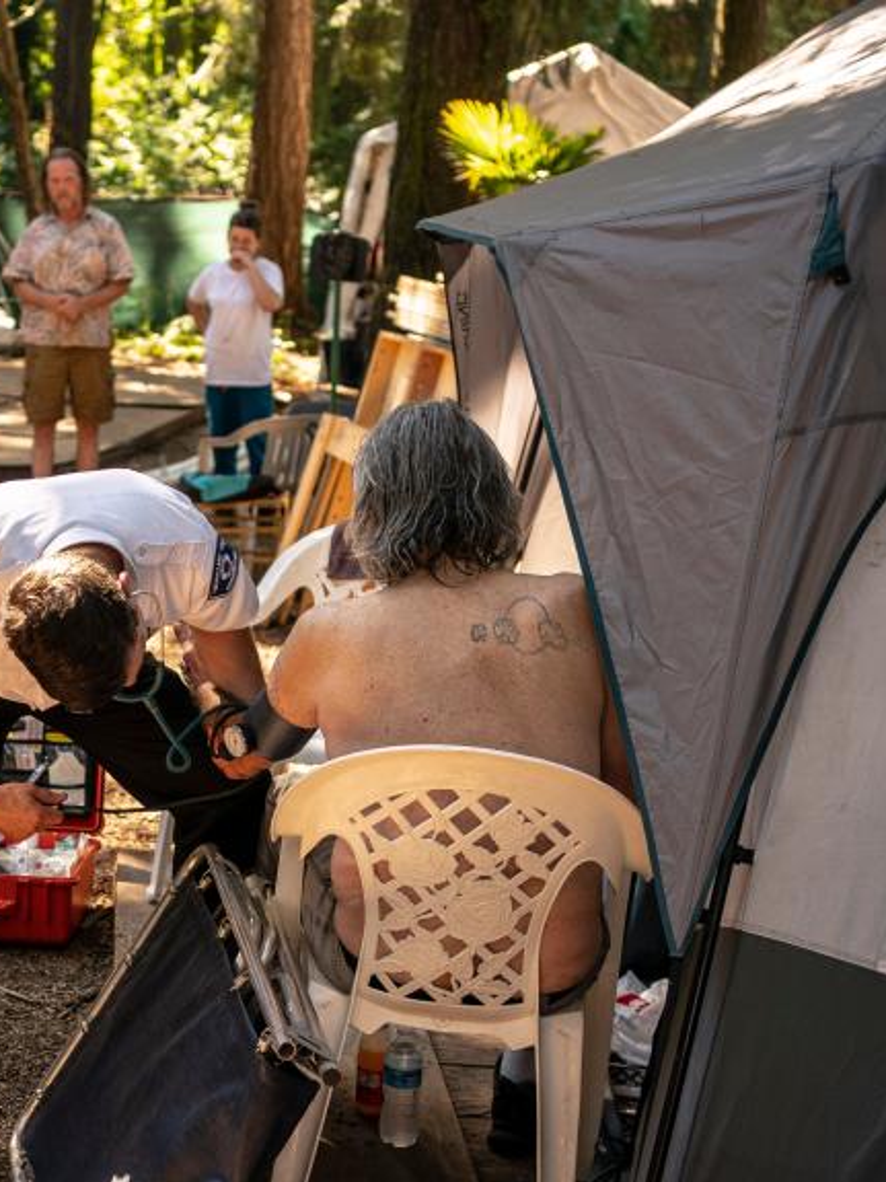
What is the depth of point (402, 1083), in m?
3.74
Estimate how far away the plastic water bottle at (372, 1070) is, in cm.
385.9
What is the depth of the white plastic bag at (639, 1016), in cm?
425.4
